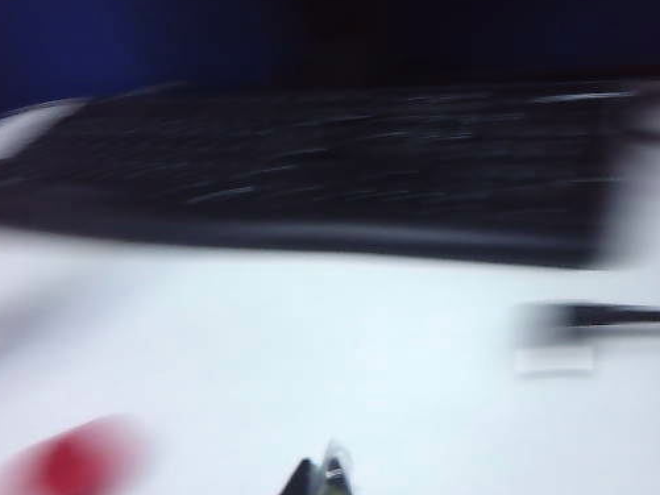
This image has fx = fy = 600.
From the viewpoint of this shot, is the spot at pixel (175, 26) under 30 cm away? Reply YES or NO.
NO
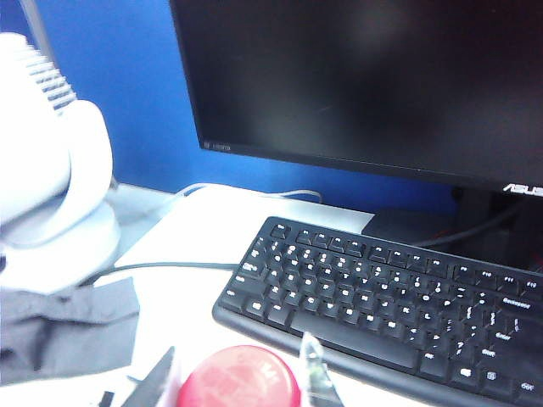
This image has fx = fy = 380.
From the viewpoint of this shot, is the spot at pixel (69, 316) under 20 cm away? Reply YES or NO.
NO
